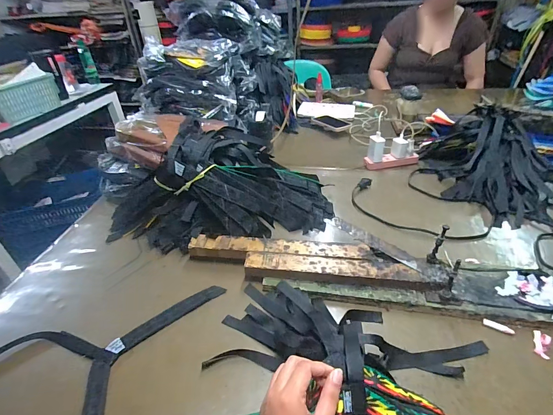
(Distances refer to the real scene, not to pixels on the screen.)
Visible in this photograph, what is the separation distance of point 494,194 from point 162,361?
2.445ft

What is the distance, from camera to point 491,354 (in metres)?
0.43

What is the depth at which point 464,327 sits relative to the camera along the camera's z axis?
464mm

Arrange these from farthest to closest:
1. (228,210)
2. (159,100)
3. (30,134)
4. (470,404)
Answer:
1. (30,134)
2. (159,100)
3. (228,210)
4. (470,404)

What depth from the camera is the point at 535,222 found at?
66.2 cm

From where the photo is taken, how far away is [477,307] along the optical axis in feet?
1.56

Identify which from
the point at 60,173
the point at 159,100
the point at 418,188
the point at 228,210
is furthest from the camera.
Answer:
the point at 60,173

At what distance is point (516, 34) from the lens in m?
2.23

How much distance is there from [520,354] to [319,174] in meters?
0.61

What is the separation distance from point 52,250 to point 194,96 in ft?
1.71

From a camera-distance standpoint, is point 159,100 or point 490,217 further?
point 159,100

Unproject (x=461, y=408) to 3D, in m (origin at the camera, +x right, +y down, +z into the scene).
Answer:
(0.224, 0.245, 0.377)

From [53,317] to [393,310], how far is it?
0.56m

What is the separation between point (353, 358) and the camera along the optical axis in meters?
0.34

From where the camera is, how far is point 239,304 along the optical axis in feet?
1.67

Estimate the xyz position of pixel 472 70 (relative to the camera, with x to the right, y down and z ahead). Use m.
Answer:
(1.012, -0.704, 1.718)

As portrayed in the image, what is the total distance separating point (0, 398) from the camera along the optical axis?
0.40 meters

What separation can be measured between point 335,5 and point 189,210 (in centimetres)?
245.5

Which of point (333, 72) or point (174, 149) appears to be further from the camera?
point (333, 72)

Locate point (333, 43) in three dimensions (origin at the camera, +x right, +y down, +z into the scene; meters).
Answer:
(0.439, -1.279, 2.571)

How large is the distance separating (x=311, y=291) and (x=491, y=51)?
2632mm

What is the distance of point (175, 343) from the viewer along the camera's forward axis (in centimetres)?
44.8

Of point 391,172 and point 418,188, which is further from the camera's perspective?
point 391,172
